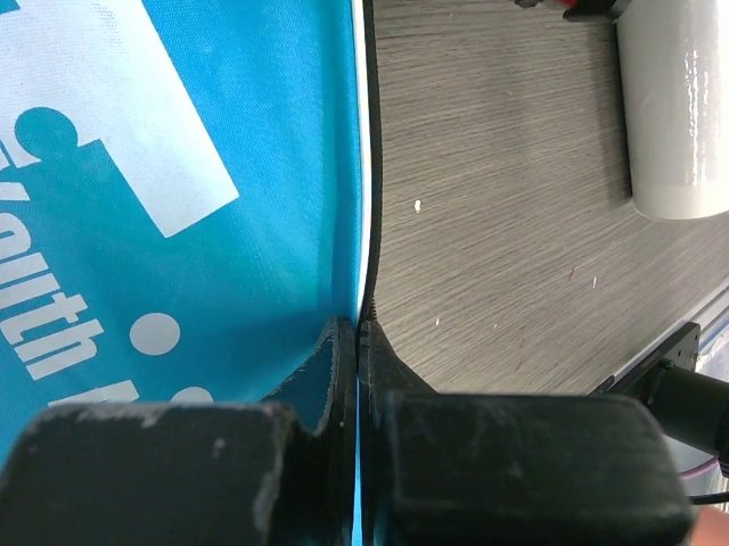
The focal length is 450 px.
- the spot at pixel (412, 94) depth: 0.19m
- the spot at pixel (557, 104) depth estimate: 0.25m
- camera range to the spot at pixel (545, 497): 0.03m
